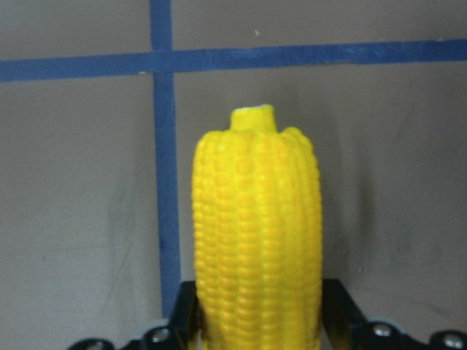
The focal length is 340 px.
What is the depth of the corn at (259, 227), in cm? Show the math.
True size ≈ 4.8 cm
Opposite edges: (194, 227), (321, 227)
Size in pixels = 321 − 194 = 127 px
Depth = focal length × true size ÷ size in pixels = 340 × 4.8 ÷ 127 = 12.9 cm
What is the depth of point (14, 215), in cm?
16.6
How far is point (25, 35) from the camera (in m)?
0.161
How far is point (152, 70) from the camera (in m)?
0.161
